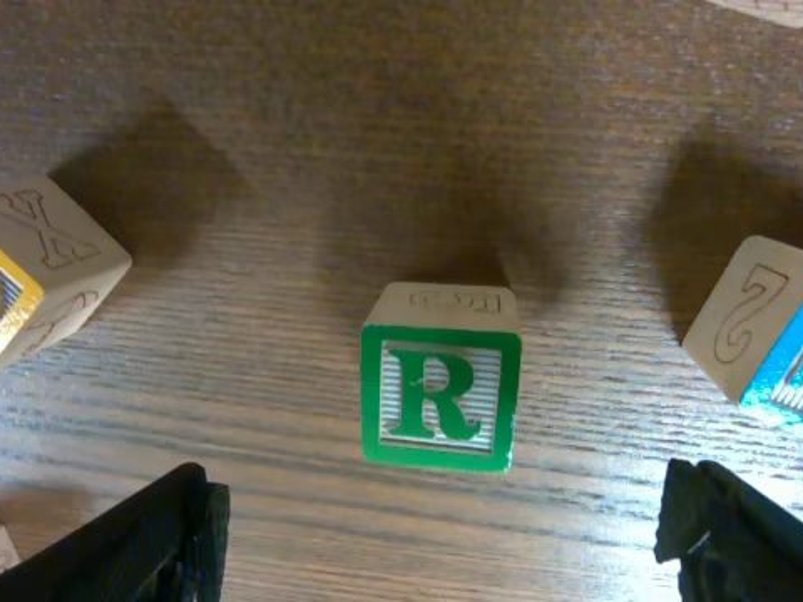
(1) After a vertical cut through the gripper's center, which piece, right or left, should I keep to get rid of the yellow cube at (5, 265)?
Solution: right
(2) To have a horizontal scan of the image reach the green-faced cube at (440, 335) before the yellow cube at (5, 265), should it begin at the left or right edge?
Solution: right
